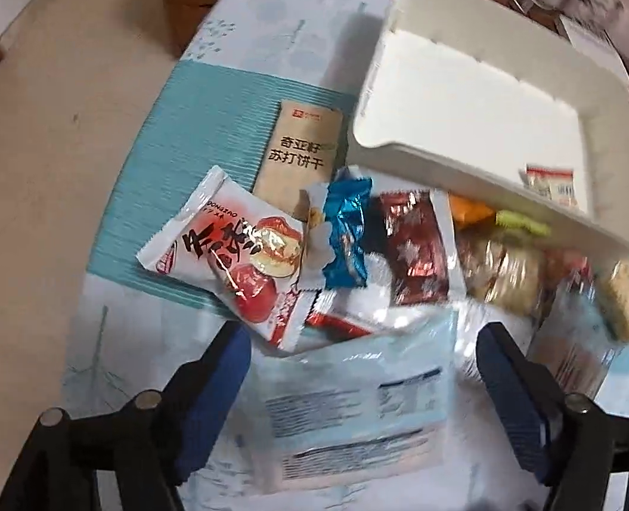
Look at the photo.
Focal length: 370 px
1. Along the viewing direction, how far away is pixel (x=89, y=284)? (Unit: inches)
10.9 inches
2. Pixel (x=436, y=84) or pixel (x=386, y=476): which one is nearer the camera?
Pixel (x=386, y=476)
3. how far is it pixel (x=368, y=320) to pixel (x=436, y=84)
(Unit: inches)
11.1 inches
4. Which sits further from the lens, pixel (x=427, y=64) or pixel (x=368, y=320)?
Pixel (x=427, y=64)
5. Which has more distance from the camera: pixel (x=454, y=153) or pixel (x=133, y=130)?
Pixel (x=133, y=130)
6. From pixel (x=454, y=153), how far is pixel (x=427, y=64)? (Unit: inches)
5.0 inches
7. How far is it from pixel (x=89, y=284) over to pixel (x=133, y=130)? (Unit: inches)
37.7 inches
